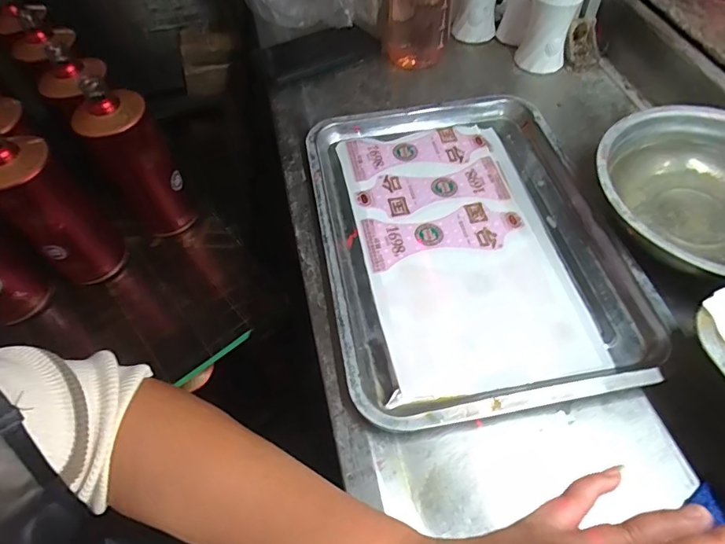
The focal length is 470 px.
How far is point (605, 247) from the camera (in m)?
0.42
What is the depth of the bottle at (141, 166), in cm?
57.9
